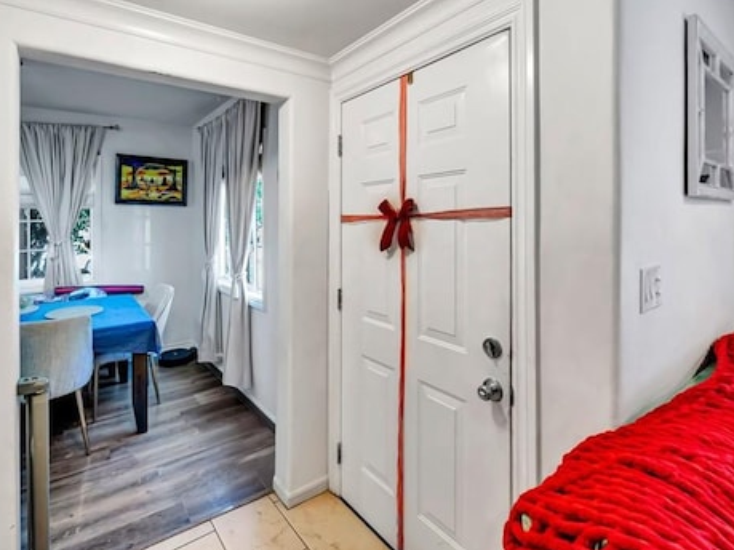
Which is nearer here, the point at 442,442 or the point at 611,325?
the point at 611,325

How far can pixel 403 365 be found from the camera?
1699mm

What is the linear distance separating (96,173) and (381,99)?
3269 millimetres

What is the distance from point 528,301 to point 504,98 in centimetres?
64

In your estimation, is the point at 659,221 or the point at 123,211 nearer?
the point at 659,221

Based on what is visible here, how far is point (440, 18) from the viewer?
1458 millimetres

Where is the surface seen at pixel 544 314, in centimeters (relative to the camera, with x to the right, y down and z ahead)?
(51, 11, 123)

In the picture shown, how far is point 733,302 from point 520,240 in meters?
1.18

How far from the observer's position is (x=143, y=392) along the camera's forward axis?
256 centimetres

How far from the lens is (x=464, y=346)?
146 cm

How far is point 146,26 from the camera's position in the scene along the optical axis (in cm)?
147

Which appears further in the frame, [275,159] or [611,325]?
[275,159]

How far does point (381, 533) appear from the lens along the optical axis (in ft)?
6.04

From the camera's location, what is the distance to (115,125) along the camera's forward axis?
360 cm

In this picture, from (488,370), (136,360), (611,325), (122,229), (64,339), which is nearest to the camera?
(611,325)

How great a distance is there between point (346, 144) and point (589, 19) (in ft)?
3.62

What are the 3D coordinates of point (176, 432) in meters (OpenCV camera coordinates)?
(-1.32, 1.08, 2.63)

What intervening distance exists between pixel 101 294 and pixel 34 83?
173cm

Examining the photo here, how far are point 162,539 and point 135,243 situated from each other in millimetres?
2948

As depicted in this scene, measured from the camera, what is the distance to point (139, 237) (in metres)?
3.83

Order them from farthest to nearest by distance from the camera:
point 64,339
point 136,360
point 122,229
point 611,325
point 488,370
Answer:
point 122,229, point 136,360, point 64,339, point 488,370, point 611,325

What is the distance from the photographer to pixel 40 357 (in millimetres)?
2025

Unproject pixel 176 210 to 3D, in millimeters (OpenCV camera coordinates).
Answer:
(-2066, -703, 4041)
